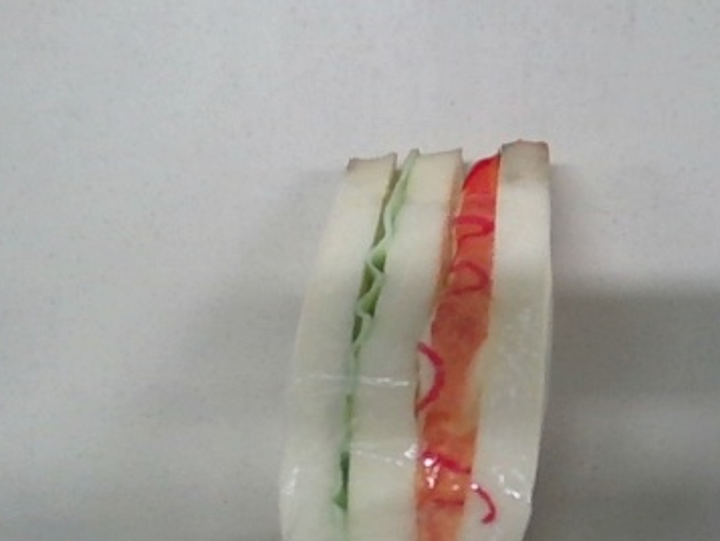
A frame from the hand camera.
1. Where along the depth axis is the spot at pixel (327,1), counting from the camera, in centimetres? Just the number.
20.4
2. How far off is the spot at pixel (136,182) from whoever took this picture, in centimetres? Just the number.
21.6
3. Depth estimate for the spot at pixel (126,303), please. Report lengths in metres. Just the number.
0.220
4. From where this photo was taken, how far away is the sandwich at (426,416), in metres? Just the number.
0.128
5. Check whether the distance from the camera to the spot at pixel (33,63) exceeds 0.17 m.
yes
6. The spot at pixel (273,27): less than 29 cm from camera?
yes
